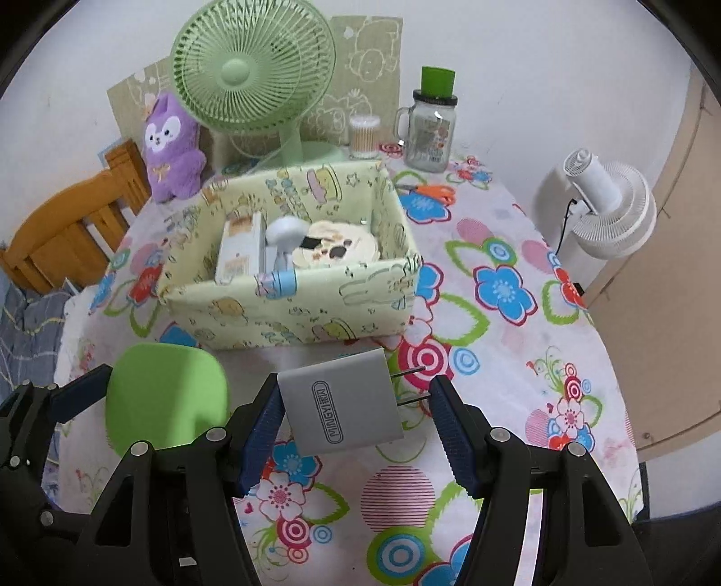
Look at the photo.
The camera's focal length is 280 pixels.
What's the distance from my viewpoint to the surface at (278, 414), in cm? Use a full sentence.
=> The distance between the lens and the surface at (278, 414) is 10.2 cm.
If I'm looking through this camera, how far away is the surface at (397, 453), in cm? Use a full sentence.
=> The scene depth at the surface at (397, 453) is 19.8 cm.
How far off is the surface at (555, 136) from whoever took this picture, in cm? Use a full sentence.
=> Looking through the camera, the surface at (555, 136) is about 47.7 cm away.
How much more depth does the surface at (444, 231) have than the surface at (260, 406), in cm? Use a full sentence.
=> The surface at (444, 231) is more remote from the camera than the surface at (260, 406) by 24.7 cm.
